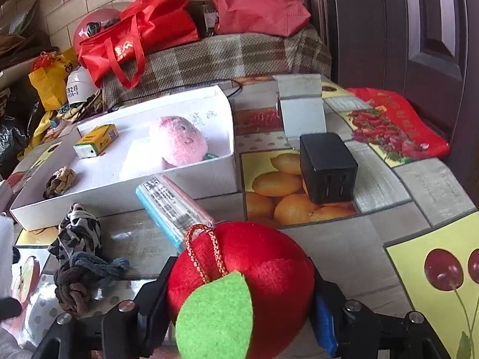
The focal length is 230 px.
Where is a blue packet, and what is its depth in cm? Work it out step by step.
Location: (171, 205)
Endpoints: (155, 223), (185, 193)
Size in the image = sqrt((185 - 155)^2 + (223 - 193)^2) = 42 px
True size: about 2.7 cm
Distance from the camera = focal length * true size / size in the image = 230 * 2.7 / 42 = 14.8 cm
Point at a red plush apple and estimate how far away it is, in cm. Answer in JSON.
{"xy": [261, 277], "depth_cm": 7.9}
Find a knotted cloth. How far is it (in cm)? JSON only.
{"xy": [59, 180], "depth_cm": 24.3}
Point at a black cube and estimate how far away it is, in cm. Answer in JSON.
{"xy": [328, 172], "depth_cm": 17.0}
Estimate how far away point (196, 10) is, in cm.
59.3
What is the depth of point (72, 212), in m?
0.164
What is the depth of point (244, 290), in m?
0.069
